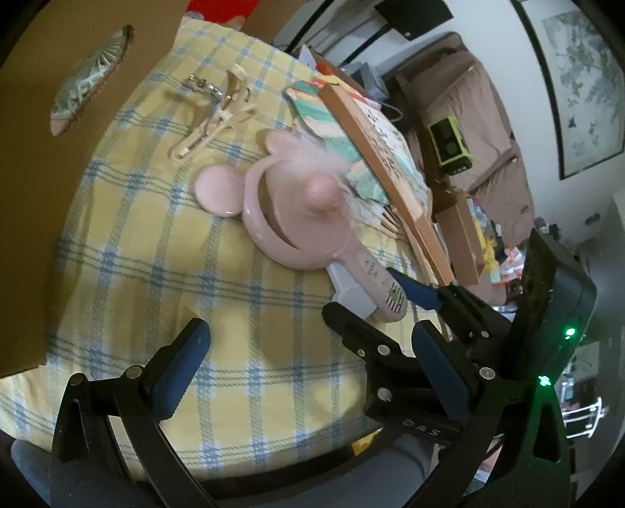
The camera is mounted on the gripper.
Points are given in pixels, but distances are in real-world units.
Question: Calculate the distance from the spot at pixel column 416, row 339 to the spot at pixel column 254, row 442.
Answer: 12.7 cm

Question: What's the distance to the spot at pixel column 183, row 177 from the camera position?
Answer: 14.4 cm

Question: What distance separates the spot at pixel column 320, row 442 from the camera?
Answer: 15.5 cm

